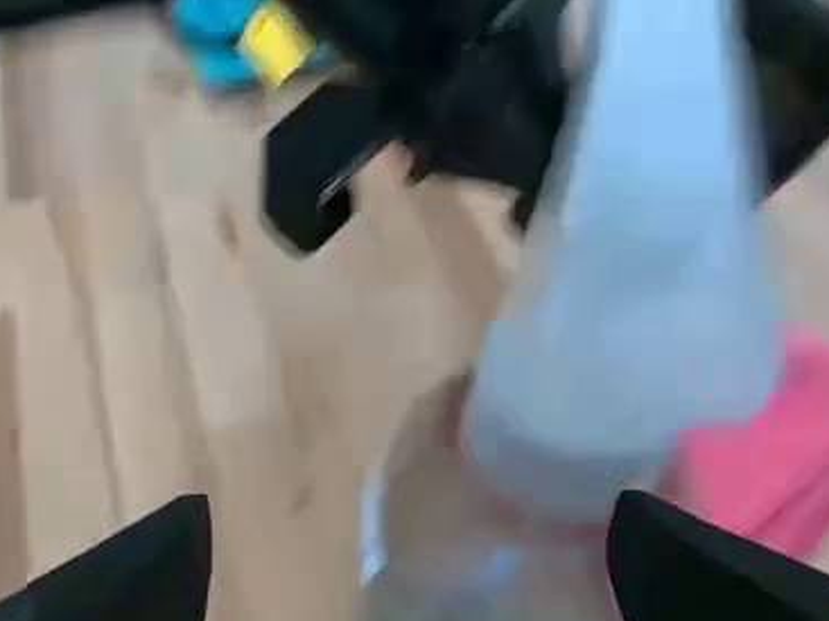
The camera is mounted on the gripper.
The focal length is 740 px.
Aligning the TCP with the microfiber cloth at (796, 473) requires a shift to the right.
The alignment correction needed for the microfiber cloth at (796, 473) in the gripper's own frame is 18 cm right and 8 cm down.
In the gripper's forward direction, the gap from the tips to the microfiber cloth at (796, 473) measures 18 cm.
